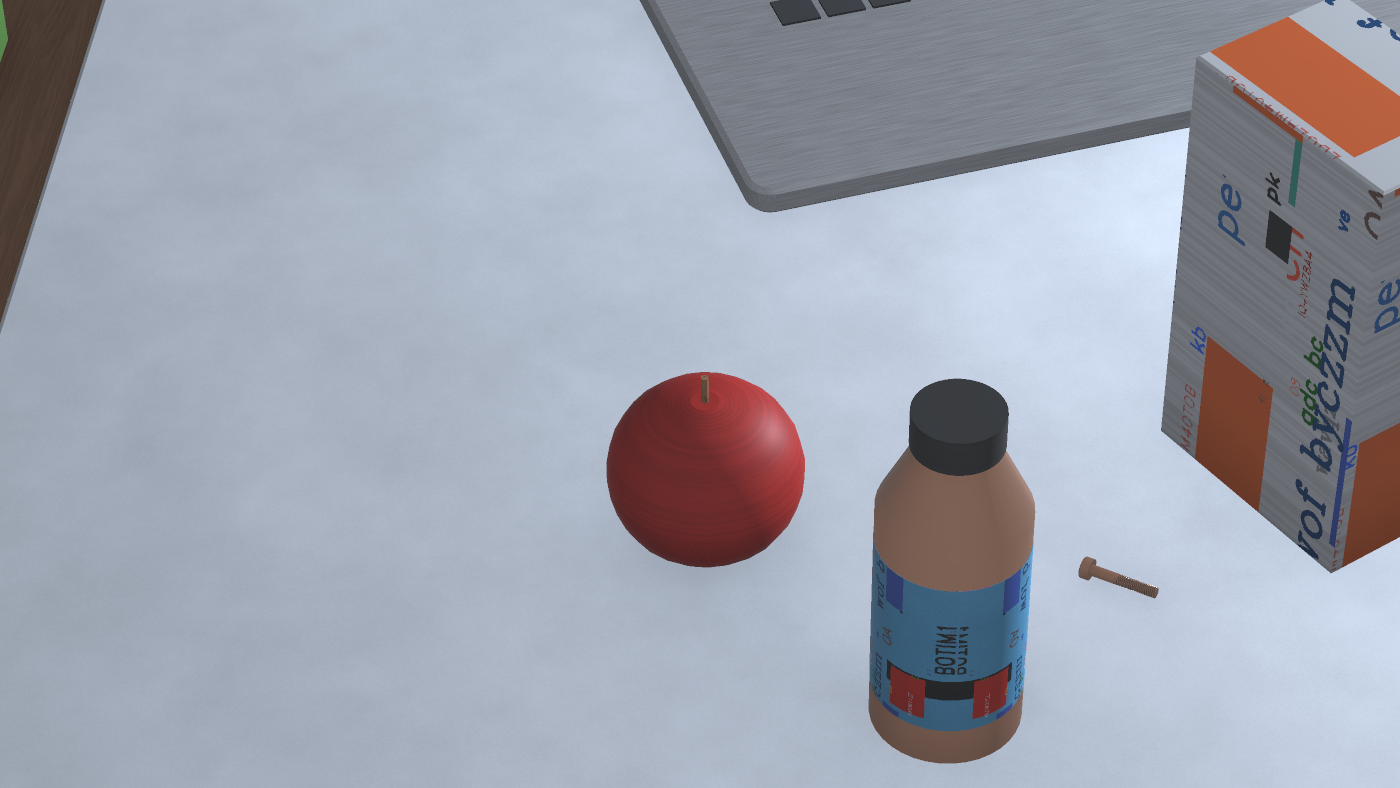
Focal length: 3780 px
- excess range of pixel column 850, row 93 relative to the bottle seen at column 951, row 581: 0.31 m
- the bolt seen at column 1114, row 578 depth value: 1.27 m
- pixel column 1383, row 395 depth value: 1.23 m
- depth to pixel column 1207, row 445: 1.31 m
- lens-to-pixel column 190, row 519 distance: 1.30 m
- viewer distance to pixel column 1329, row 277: 1.21 m
